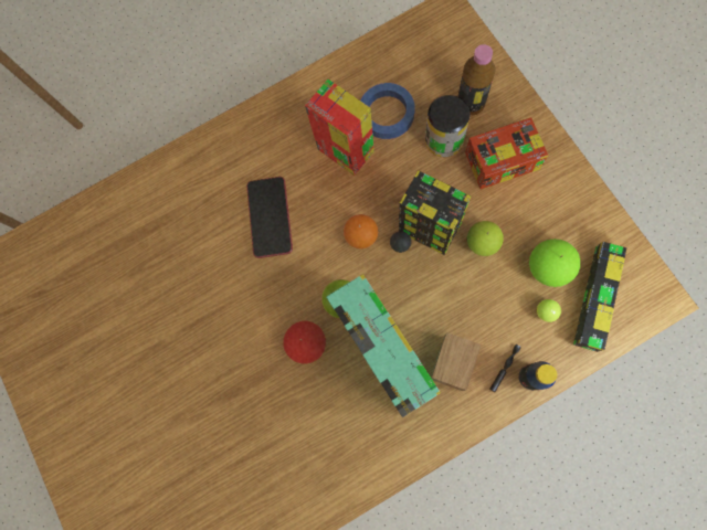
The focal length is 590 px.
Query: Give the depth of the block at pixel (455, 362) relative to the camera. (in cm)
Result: About 96.9 centimetres.
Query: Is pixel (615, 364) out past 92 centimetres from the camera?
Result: Yes.
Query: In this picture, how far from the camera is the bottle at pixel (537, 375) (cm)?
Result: About 91.9 centimetres.
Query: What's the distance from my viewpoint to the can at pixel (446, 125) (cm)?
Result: About 102.3 centimetres.
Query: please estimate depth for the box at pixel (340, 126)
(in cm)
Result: About 96.4 centimetres.
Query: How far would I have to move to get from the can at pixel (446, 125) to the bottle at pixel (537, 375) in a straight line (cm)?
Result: About 44.8 centimetres.
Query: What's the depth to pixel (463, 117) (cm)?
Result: About 102.4 centimetres.
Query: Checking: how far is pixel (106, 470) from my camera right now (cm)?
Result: About 103.3 centimetres.
